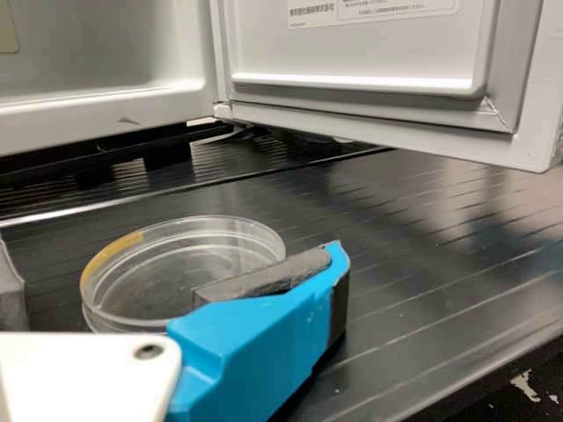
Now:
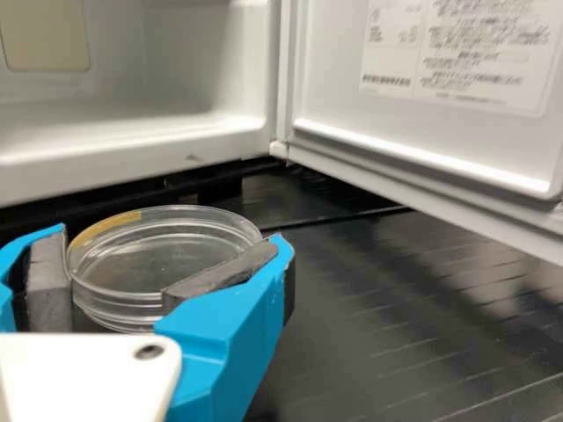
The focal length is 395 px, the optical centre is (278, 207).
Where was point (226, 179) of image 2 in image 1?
[168, 143]
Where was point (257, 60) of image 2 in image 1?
[187, 16]
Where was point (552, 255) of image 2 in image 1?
[485, 155]
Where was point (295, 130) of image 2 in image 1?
[234, 84]
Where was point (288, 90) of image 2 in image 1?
[222, 43]
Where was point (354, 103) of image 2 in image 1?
[285, 42]
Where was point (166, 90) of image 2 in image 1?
[104, 66]
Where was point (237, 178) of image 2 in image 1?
[183, 143]
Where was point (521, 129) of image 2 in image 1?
[440, 29]
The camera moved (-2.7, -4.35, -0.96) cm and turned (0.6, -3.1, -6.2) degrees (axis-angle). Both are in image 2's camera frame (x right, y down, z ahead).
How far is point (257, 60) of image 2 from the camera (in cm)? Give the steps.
Match in image 1: (187, 16)
Lens distortion: small
Corrected for the turn = (187, 16) rotated by (-0.6, 3.1, 6.2) degrees = (230, 15)
Disparity in y = 15 − 60 = -45 px
Pixels from centre = 15 − 207 = -192 px
Depth = (focal length × move down − pixels from centre × move ahead) / disparity = (395 × (-4.35) − (-192) × (-0.96)) / (-45) = (-1718.25 − 184.32) / (-45) = -1902.57 / (-45) = 42.3 cm
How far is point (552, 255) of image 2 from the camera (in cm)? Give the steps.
Match in image 1: (485, 155)
Lens distortion: small
Corrected for the turn = (485, 155) rotated by (-0.6, 3.1, 6.2) degrees = (517, 182)
Disparity in y = 182 − 255 = -73 px
Pixels from centre = 182 − 207 = -25 px
Depth = (focal length × move down − pixels from centre × move ahead) / disparity = (395 × (-4.35) − (-25) × (-0.96)) / (-73) = (-1718.25 − 24) / (-73) = -1742.25 / (-73) = 23.9 cm
